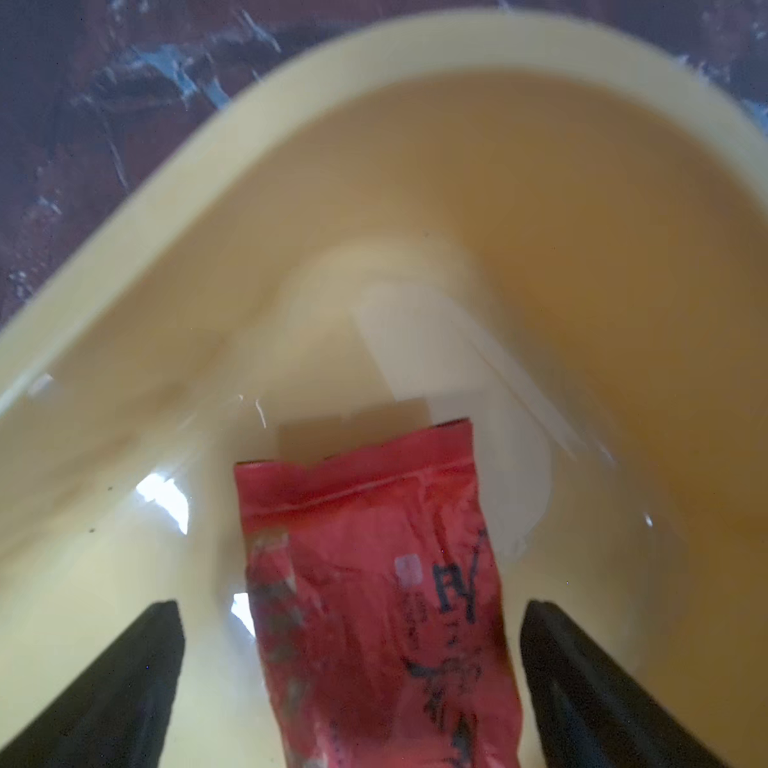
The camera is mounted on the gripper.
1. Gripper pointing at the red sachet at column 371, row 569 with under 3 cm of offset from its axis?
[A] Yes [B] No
A
